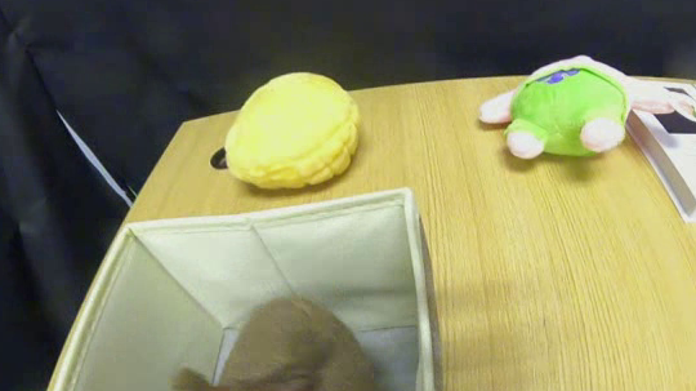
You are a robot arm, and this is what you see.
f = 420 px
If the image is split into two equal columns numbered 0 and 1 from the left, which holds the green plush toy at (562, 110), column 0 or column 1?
Column 1.

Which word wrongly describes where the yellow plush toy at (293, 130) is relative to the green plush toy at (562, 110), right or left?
Right.

